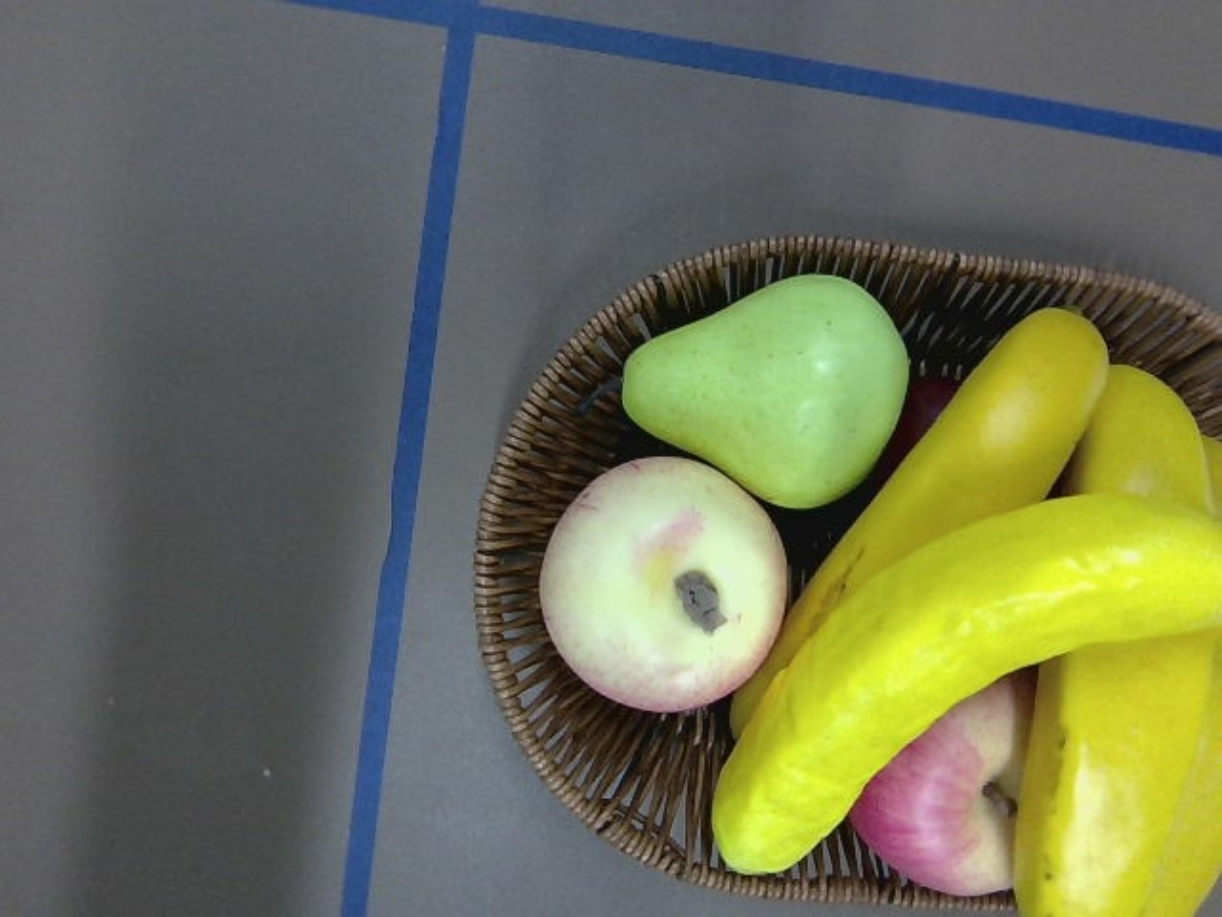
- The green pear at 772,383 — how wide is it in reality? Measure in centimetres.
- around 7.2 centimetres
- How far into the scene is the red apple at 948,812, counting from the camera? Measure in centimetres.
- around 27.2 centimetres
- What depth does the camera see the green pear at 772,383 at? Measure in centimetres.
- around 27.0 centimetres
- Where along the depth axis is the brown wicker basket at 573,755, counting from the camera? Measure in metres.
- around 0.311 metres
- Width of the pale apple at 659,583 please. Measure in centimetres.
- around 7.7 centimetres
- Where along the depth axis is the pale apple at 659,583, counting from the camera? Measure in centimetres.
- around 26.5 centimetres
